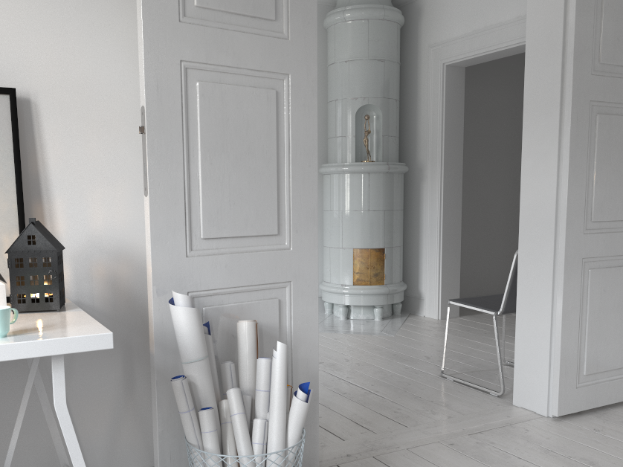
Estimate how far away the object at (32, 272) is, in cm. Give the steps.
Edge pixels: (34, 220), (37, 311)
Physical span ~ 24.5 cm
Apparent span = sqrt((37 - 34)**2 + (311 - 220)**2) = 91 px
Focal length ~ 660 px
Distance from the camera = focal length * physical span / apparent span = 660 * 24.5 / 91 = 177.7 cm
